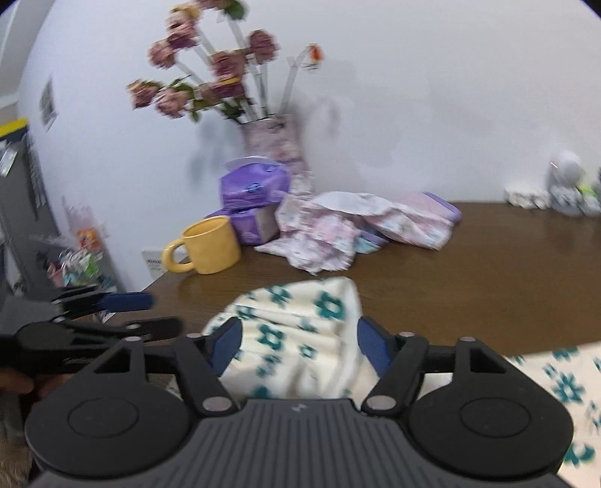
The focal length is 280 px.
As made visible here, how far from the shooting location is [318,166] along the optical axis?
0.679 metres

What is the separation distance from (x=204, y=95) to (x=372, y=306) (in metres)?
0.550

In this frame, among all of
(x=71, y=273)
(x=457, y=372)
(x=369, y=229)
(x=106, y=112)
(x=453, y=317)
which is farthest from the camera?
(x=71, y=273)

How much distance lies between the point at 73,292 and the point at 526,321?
0.452 m

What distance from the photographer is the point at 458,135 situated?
0.498 metres

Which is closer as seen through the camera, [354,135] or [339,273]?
[339,273]

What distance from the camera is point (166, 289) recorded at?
467mm

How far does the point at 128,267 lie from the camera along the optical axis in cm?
141.0

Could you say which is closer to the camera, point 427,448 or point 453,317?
point 427,448

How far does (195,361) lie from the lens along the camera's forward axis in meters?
0.074

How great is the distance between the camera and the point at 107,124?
0.936 meters

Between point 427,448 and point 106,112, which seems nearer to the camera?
point 427,448

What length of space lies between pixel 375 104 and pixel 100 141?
123.8 centimetres

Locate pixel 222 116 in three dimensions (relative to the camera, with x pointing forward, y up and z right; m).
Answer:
(0.719, 0.396, -0.225)

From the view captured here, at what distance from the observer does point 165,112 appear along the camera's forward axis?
1.551 ft

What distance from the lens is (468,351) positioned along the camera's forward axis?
0.074 metres

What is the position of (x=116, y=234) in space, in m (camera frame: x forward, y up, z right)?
(1.304, 0.107, -1.014)

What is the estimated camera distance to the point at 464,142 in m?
0.499

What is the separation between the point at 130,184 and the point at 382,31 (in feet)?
3.675

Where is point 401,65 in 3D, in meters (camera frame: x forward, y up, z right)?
(0.475, 0.406, 0.218)

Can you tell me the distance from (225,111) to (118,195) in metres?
0.906

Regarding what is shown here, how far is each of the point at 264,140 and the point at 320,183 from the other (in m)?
0.195

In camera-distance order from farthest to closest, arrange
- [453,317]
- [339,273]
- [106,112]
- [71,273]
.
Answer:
1. [71,273]
2. [106,112]
3. [339,273]
4. [453,317]
